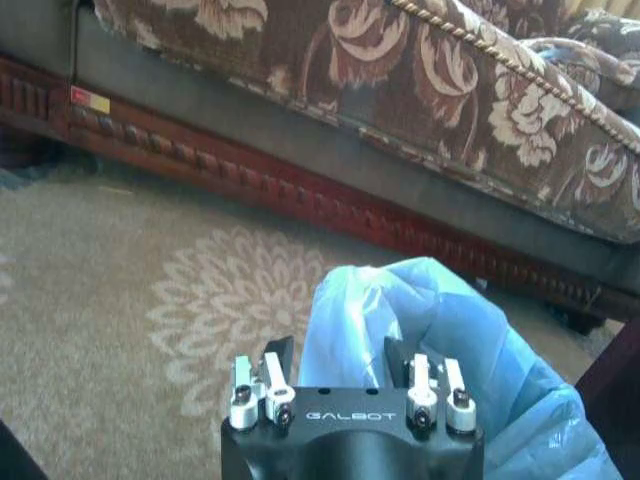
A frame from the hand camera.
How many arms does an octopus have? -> Eight arms
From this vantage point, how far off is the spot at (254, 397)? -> ~0.132m
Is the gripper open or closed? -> The gripper is open.
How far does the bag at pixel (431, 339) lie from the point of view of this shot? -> ~0.313m
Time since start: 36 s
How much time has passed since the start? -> 36 seconds
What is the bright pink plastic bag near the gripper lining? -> The bag is blue, not pink; it seems to line a bin.
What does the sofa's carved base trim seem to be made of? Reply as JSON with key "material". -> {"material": "wood"}
